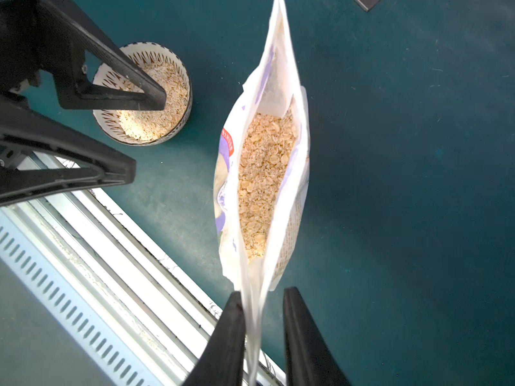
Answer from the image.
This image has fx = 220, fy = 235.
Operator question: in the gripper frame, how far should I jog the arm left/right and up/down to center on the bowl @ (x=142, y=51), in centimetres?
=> 13.9 cm to the left, then 10.5 cm up
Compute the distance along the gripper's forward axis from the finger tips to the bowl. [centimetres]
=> 23.3 cm
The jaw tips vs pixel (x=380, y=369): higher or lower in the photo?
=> higher
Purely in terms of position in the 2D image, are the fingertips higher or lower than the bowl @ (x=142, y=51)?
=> lower
